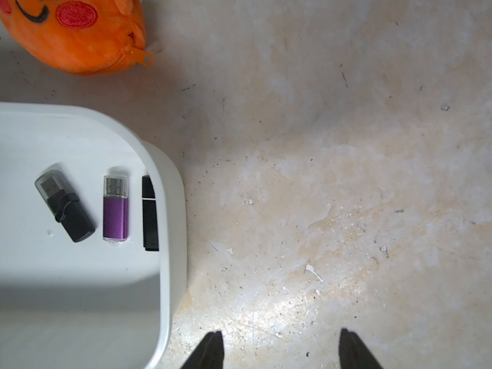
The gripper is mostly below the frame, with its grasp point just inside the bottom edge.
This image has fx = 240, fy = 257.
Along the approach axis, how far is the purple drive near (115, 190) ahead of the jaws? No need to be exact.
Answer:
0.12 meters forward.
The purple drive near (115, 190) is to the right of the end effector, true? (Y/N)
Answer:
N.
